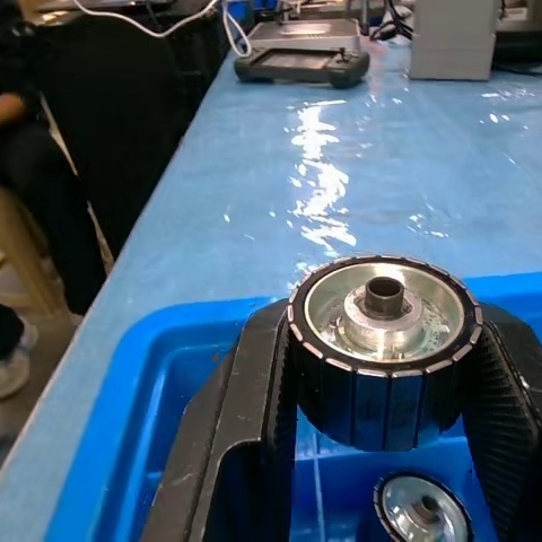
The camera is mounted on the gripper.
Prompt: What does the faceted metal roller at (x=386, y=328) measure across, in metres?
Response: I'd estimate 0.030 m.

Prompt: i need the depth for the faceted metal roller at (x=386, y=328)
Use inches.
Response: Looks like 3.1 in.

